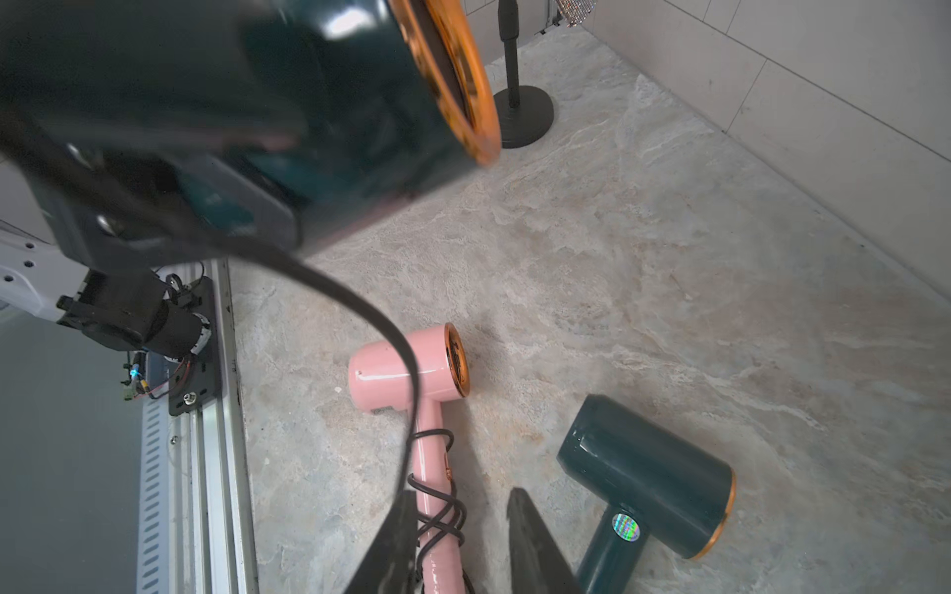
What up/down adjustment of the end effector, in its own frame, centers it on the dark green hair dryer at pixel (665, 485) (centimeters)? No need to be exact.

down: 13 centimetres

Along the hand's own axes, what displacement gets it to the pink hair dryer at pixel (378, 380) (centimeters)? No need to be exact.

left: 8 centimetres; down: 11 centimetres; forward: 21 centimetres

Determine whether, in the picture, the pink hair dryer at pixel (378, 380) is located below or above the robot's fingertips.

above

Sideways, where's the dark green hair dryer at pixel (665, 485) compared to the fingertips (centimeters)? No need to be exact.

right: 15 centimetres

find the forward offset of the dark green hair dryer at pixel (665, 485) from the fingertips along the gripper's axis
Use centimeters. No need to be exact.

11 centimetres

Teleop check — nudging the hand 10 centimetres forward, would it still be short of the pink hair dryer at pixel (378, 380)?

yep

